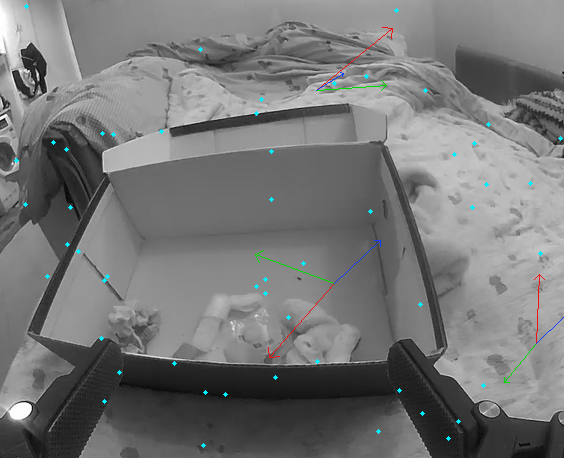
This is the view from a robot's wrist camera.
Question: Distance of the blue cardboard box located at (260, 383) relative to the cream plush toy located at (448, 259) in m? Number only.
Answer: 0.245

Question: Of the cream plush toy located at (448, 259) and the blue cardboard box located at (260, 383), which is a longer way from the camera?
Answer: cream plush toy

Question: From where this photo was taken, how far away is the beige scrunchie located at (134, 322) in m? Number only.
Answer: 0.314

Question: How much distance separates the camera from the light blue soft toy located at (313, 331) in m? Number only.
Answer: 0.263

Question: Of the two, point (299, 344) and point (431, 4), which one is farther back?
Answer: point (431, 4)

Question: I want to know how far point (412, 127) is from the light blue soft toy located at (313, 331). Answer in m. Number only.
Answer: 0.798

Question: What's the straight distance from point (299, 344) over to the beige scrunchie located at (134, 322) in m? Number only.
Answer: 0.187

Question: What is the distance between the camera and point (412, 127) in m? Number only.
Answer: 0.860

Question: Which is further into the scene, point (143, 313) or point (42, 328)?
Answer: point (143, 313)

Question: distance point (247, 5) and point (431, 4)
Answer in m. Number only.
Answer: 1.079

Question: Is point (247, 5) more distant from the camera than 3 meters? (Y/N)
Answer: N

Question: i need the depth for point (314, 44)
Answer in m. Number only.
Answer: 1.314

